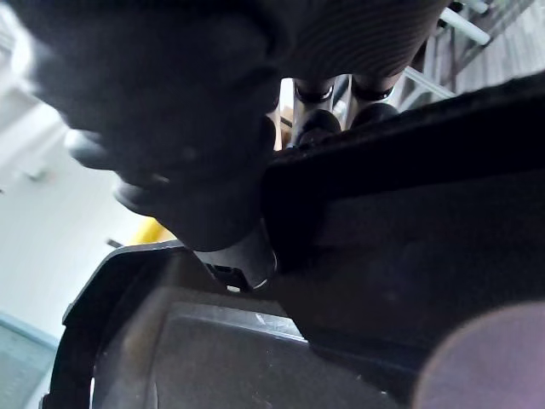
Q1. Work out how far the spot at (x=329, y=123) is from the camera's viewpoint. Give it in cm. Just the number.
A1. 12

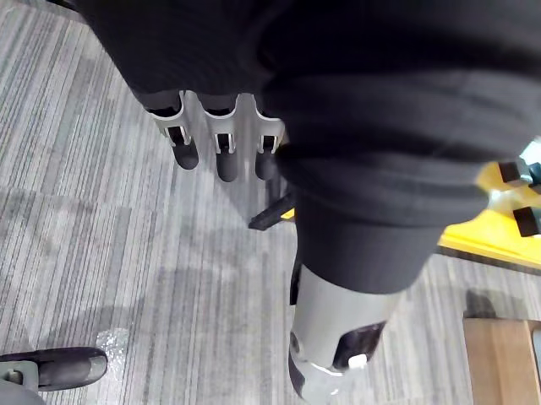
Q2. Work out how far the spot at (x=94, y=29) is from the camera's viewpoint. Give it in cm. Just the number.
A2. 6

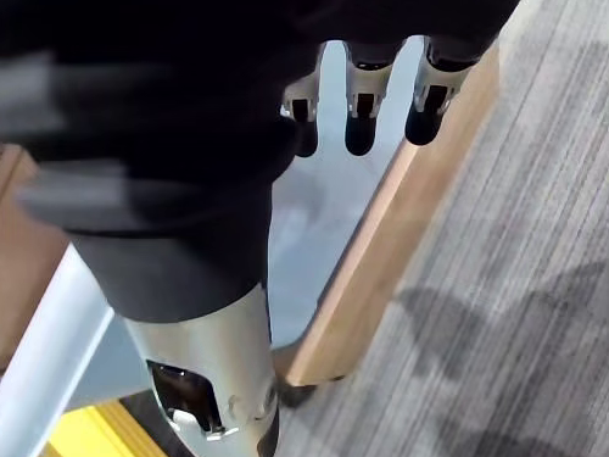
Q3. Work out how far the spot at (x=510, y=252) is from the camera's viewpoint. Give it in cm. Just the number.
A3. 55

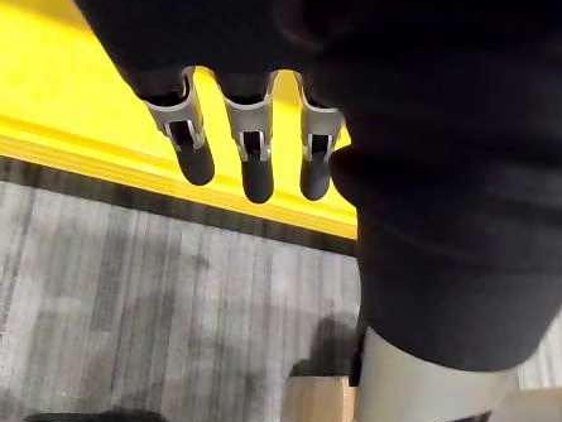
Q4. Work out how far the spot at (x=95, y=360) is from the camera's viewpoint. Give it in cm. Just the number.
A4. 54

